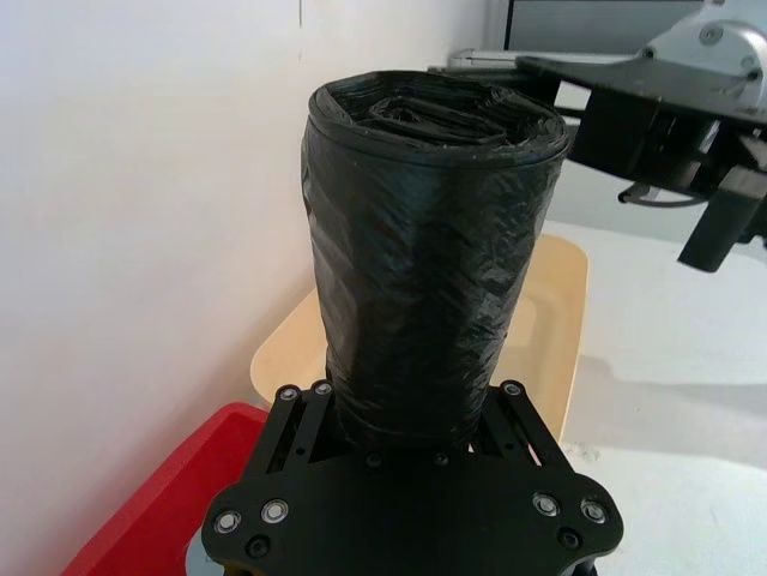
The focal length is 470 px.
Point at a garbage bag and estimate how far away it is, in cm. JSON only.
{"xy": [429, 171], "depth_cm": 7.3}
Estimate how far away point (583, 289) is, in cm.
46.8
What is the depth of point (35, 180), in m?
0.232
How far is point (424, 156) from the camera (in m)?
0.071
